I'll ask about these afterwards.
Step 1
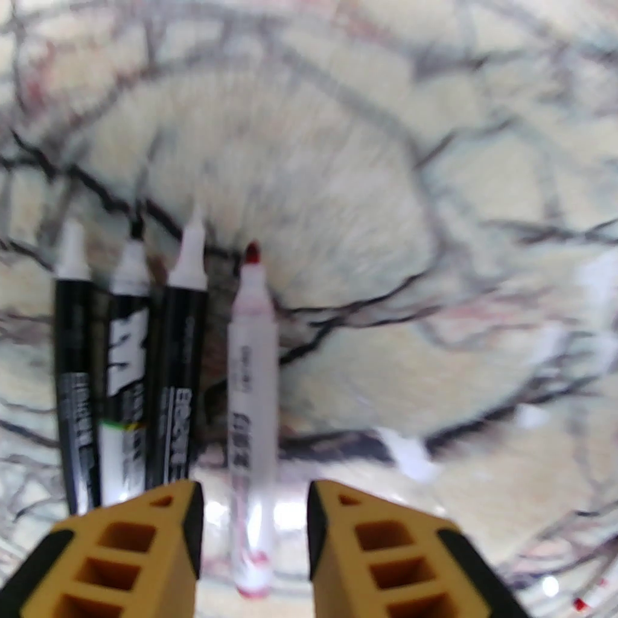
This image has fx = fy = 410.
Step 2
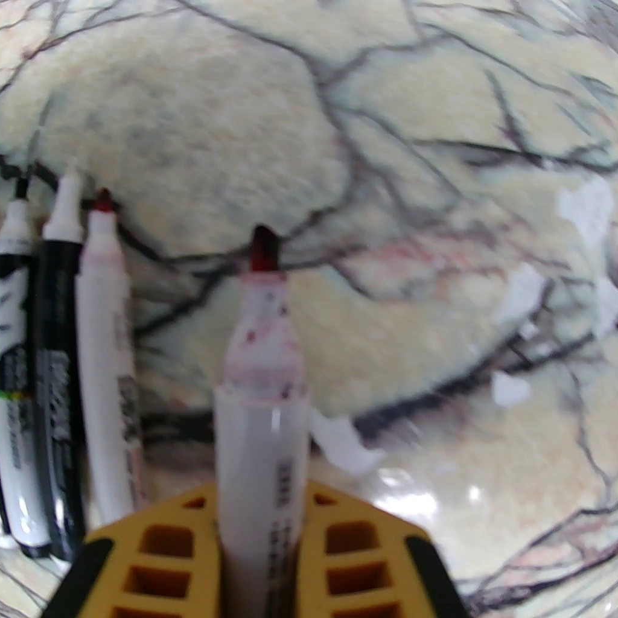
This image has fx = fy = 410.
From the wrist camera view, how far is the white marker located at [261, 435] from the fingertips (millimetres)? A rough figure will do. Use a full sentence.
Right now, the white marker located at [261, 435] is 45 mm from the gripper tips.
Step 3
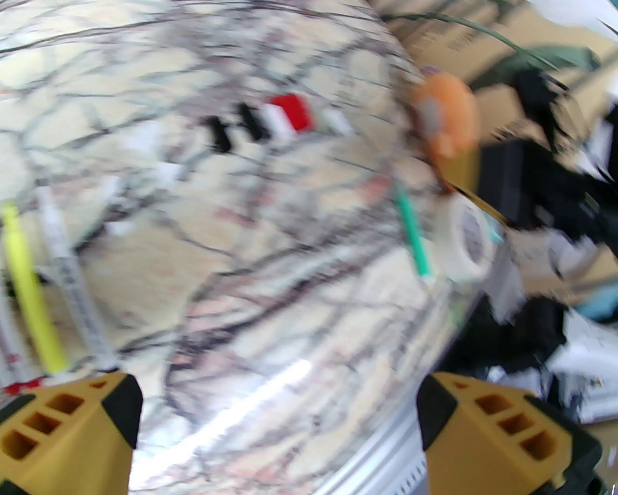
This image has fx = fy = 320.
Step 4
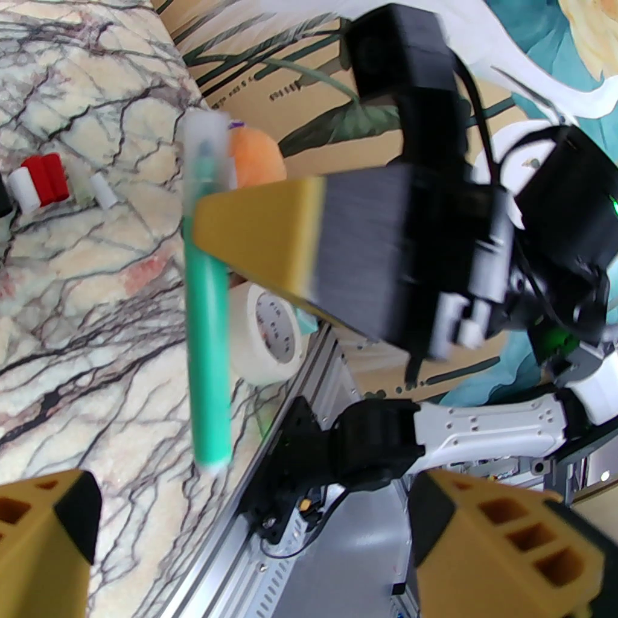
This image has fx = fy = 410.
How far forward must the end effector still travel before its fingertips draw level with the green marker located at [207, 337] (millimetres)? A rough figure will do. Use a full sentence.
To be level with the green marker located at [207, 337], the gripper must still advance 51 mm.
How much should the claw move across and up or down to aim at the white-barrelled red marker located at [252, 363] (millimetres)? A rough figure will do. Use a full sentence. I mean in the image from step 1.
Lining the jaws up with the white-barrelled red marker located at [252, 363] requires a translation of 5 mm to the right and 9 mm up.
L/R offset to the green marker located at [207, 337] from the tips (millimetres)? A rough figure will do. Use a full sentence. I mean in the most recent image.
To line the gripper up with the green marker located at [207, 337], it needs to move 9 mm to the left.
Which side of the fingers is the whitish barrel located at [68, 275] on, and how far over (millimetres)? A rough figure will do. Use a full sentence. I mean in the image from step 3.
I need to move sideways to line up with the whitish barrel located at [68, 275], and the move is 131 mm to the left.
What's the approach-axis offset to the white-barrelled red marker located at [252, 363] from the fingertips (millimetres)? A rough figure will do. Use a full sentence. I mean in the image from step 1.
Ignoring sideways offset, the white-barrelled red marker located at [252, 363] is ahead of the fingertips along the gripper's axis by 38 mm.
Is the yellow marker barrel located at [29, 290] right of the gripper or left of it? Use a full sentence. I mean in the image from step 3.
To bring the tool in line with the yellow marker barrel located at [29, 290], nudge it left.
